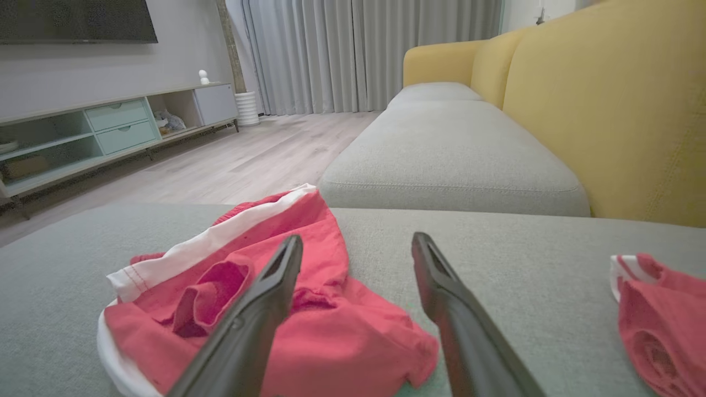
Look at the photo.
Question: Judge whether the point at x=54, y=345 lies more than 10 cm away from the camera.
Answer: Yep.

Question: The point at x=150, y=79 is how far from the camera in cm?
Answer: 225 cm.

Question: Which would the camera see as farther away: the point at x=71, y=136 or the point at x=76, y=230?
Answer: The point at x=71, y=136.

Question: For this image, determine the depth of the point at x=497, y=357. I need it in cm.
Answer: 6 cm.

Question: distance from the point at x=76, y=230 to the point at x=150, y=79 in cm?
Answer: 256 cm.

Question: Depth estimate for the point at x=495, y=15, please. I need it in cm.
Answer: 273 cm.

